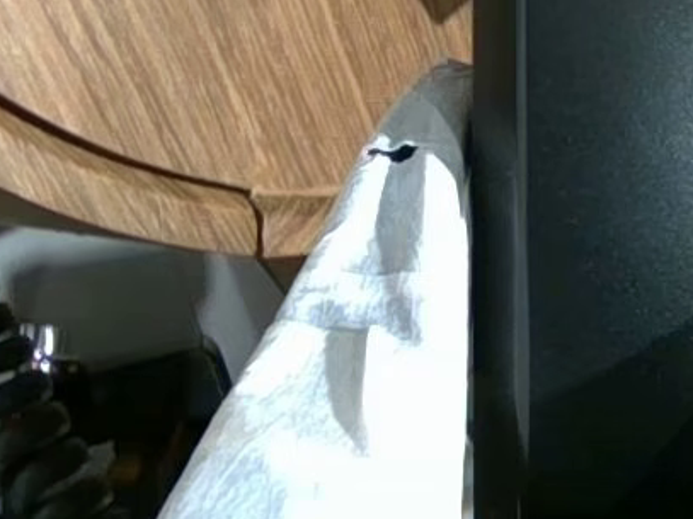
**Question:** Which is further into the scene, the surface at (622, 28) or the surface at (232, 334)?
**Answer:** the surface at (232, 334)

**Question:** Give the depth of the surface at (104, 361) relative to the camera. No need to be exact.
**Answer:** 79cm

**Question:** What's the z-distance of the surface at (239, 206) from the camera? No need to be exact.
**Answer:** 33cm

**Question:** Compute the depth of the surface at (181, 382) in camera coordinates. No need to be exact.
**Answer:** 84cm

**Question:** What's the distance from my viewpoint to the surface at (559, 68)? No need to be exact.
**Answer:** 9cm

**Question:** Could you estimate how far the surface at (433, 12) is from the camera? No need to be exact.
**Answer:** 38cm

